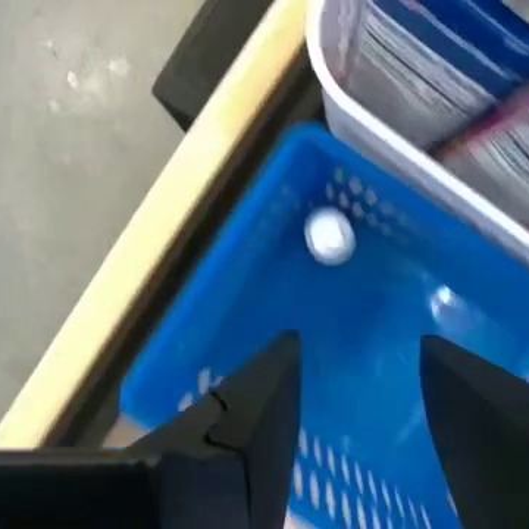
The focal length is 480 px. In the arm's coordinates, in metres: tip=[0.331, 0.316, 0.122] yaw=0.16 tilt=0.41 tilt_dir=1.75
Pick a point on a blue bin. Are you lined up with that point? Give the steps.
Blue bin: pixel (351, 346)
Going straight down, the gripper lands at: (344, 326)
Gap right in the image ~ 0.003 m
Gap up in the image ~ -0.009 m
Image right, in the arm's axes = (cos(yaw), sin(yaw)) = (cos(0.16), sin(0.16)) = (0.987, 0.159)
Image up, in the arm's axes = (-sin(yaw), cos(yaw)) = (-0.159, 0.987)
Move = gap right * image right + gap up * image up = 0.003 * (0.987, 0.159) + (-0.009) * (-0.159, 0.987) = (0.004, -0.008) m
New position = tip + move = (0.331, 0.316) + (0.004, -0.008) = (0.335, 0.308) m
Distance to move = sqrt(0.004**2 + (-0.008)**2) = 0.009 m
Lined up (within 0.02 m)? 0.009 < 0.02, so yes
